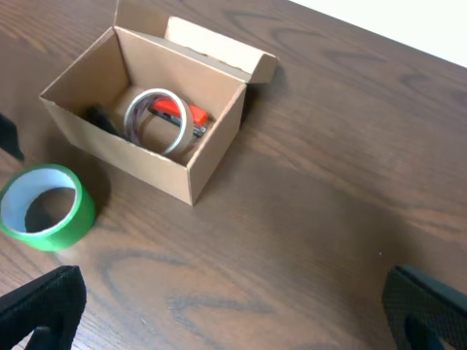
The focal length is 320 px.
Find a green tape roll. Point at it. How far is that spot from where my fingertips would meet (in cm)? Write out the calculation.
Where the fingertips would meet: at (230, 289), depth ≈ 9.5 cm
Green tape roll: at (43, 178), depth ≈ 37.1 cm
Ahead = object depth - fingertip depth = 37.1 - 9.5 = 27.6 cm
Right of the fingertips ≈ -22.2 cm
Down from the fingertips ≈ -2.9 cm
Straight-line distance = √(ahead² + right² + down²) = √(27.6² + (-22.2)² + (-2.9)²) = 35.5 cm
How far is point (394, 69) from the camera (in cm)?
54.1
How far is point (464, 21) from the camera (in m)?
0.510
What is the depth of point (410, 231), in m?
0.405
